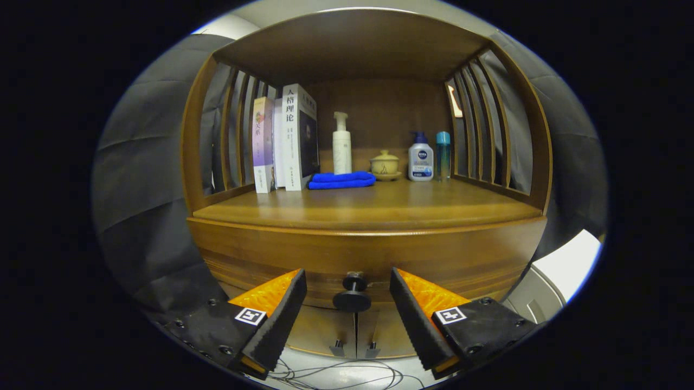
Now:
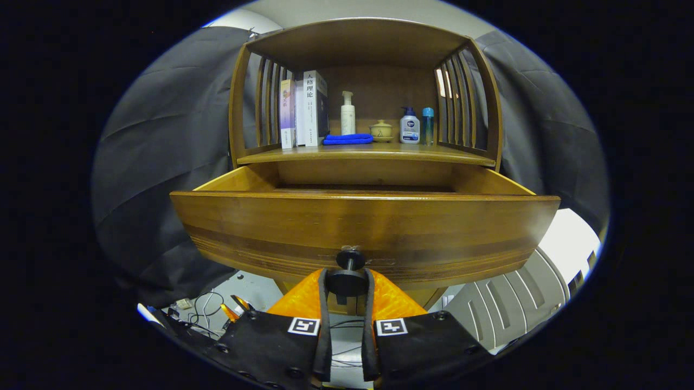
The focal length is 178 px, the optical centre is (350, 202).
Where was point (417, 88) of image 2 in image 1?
[426, 106]
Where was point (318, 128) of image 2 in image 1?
[302, 164]
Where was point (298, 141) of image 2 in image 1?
[278, 181]
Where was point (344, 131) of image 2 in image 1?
[336, 167]
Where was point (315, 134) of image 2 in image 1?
[298, 174]
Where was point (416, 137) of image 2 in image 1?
[429, 173]
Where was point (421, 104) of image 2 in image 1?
[433, 127]
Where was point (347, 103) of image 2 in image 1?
[340, 128]
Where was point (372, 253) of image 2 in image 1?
moved
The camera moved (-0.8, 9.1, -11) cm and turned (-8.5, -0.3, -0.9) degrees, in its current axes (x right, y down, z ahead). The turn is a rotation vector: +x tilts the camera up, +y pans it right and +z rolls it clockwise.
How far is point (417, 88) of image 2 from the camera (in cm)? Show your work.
Match in image 1: (426, 106)
Lens distortion: too large to triangulate
Depth by eye ~ 47.4 cm
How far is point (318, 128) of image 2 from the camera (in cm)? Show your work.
Match in image 1: (302, 164)
Lens distortion: too large to triangulate
Depth by eye ~ 44.0 cm
